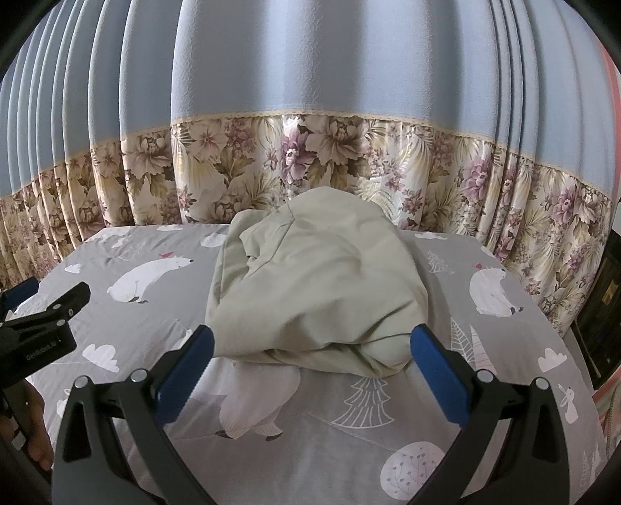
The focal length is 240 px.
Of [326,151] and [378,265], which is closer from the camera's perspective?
[378,265]

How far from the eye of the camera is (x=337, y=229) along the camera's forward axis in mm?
292

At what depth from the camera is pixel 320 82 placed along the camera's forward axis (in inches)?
15.80

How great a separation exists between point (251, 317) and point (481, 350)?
260 millimetres

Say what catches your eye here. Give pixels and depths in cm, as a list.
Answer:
- grey animal-print sheet (311,439): 14.7 cm
- pale green-beige garment (318,288): 19.2 cm

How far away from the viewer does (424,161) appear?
446 millimetres

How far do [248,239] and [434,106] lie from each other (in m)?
0.467

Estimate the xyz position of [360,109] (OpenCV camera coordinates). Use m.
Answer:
(0.114, -0.334, 0.464)

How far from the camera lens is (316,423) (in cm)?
16.2

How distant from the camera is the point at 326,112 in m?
0.442

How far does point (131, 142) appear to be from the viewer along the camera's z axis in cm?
41.7

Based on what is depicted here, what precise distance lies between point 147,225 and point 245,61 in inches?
18.32

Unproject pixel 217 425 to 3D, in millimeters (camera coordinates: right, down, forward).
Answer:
(-77, 141, 149)

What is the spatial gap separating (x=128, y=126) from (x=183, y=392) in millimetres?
635

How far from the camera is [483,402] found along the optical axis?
45 mm

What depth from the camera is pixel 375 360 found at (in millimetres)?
201

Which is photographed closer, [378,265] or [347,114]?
[378,265]

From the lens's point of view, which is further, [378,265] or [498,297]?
[498,297]
